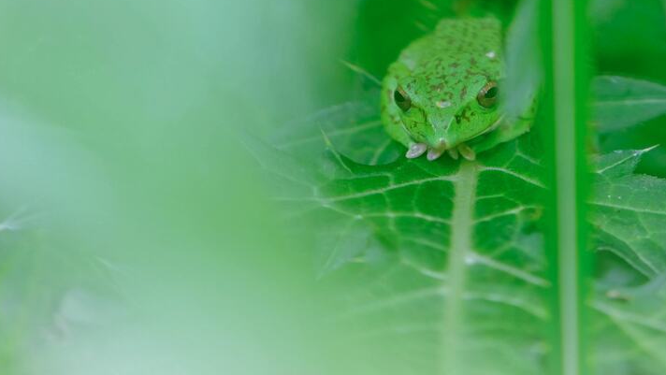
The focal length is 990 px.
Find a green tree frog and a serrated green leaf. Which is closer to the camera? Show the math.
Green tree frog: pixel (450, 92), depth ≈ 24.7 cm
Serrated green leaf: pixel (434, 253), depth ≈ 19.8 cm
Depths: 19.8 < 24.7
Closer to the camera: serrated green leaf
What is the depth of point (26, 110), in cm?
9.8
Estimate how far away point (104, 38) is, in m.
0.096
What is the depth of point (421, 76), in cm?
25.0
